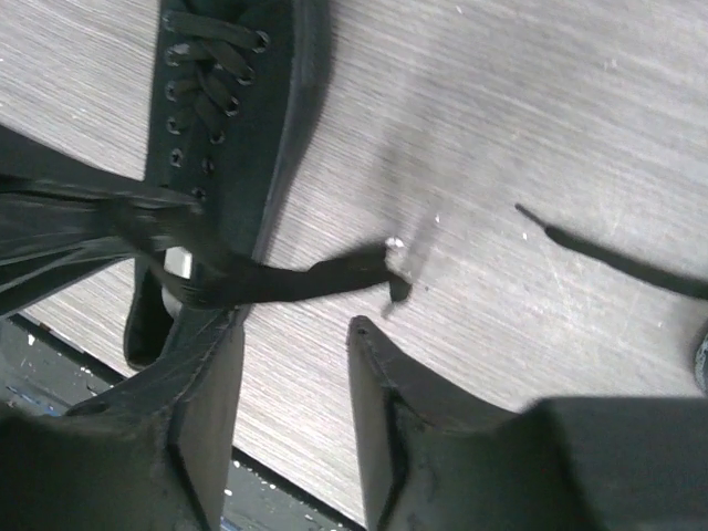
- I need the distance from the fingertips to the shoe located at (243,49).
- Approximately 14.6 centimetres.
